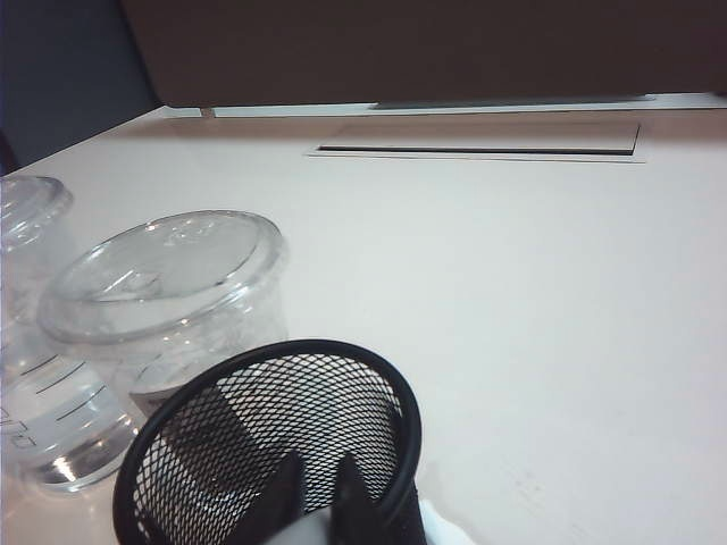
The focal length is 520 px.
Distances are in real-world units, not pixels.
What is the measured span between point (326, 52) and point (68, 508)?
0.650 m

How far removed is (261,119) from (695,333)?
0.730m

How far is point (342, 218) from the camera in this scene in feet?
1.627

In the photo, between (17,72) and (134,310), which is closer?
(134,310)

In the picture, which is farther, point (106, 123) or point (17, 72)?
point (106, 123)

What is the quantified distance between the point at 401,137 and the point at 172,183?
30.0cm

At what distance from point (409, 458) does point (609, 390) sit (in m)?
0.178

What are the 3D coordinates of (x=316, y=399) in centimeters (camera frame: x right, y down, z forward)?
(-1.9, 4.5, 18.3)

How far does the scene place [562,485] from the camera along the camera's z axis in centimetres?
23.0

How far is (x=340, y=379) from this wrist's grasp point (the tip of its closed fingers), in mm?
86

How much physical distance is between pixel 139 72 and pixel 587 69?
325.5cm

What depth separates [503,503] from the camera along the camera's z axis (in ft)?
0.748

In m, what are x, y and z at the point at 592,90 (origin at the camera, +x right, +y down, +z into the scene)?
(0.266, -0.216, 0.621)

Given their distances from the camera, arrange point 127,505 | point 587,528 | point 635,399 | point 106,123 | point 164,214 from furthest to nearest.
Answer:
1. point 106,123
2. point 164,214
3. point 635,399
4. point 587,528
5. point 127,505

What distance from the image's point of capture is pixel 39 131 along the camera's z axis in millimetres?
2747

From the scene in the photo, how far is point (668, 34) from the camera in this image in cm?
55.1

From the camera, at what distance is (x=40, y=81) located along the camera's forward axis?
2709mm

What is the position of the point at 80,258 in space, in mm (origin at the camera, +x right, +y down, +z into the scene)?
(-121, -5, 217)

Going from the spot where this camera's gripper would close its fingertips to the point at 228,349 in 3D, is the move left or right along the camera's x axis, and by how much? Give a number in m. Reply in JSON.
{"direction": "left", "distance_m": 0.043}

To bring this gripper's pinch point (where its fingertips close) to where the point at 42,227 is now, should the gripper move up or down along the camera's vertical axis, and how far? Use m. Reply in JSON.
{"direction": "up", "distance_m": 0.055}

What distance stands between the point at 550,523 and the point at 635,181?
1.134ft

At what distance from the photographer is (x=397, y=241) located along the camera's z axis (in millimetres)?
442

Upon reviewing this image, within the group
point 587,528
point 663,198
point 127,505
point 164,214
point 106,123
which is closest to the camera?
point 127,505

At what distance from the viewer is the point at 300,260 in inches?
17.36

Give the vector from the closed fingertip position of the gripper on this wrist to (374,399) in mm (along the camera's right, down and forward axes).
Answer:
(10, 6, 79)

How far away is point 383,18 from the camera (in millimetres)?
674

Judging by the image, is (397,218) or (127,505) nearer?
(127,505)
